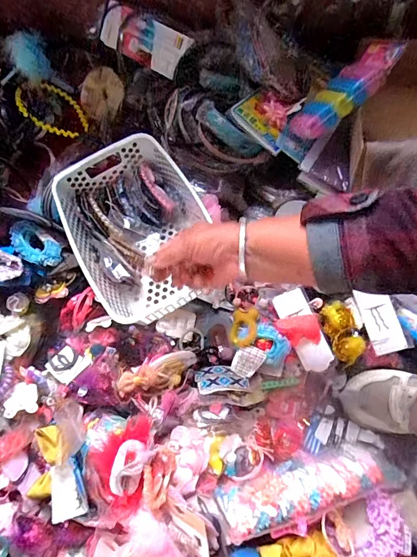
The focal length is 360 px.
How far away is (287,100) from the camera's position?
61.5cm

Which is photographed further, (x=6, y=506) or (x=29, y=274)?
(x=29, y=274)

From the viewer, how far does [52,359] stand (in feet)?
1.884

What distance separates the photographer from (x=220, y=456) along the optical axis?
488mm

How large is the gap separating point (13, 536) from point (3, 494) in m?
0.052

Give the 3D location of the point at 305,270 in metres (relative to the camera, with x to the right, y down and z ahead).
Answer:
(0.100, -0.008, 0.372)

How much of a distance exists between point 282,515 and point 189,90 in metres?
0.660

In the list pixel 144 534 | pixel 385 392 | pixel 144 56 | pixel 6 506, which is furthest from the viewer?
pixel 144 56

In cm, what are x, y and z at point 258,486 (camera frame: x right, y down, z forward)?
(6.2, 25.6, 44.6)

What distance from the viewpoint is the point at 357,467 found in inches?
18.48

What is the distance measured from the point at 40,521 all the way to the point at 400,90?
946mm

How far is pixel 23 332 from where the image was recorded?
21.43 inches

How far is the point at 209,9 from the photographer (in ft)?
2.528

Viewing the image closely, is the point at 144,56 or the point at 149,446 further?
the point at 144,56

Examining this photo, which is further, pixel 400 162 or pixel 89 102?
pixel 89 102

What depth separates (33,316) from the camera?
59.1 cm

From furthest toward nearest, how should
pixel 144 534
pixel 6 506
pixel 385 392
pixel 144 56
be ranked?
pixel 144 56, pixel 385 392, pixel 6 506, pixel 144 534

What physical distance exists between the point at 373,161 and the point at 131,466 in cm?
49.3

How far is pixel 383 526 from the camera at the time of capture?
44.2 centimetres

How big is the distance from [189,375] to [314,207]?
329mm

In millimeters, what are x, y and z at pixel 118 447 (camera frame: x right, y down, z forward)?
(-109, 205, 441)

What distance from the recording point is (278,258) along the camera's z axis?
377 mm

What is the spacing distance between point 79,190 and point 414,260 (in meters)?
0.532
